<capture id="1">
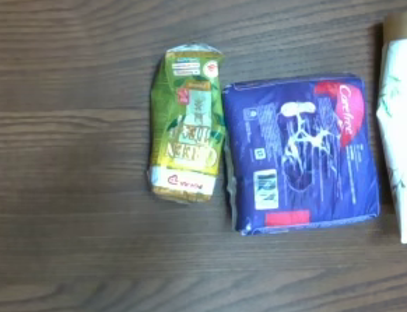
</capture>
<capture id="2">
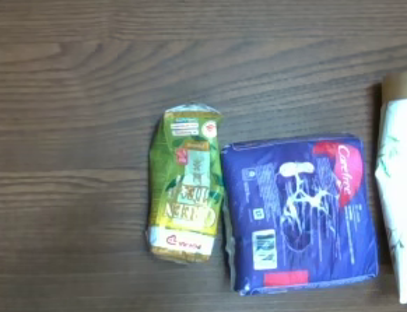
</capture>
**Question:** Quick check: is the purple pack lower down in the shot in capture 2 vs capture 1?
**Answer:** yes

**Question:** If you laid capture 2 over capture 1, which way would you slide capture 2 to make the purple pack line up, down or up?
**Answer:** up

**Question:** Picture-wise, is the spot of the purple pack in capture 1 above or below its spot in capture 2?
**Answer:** above

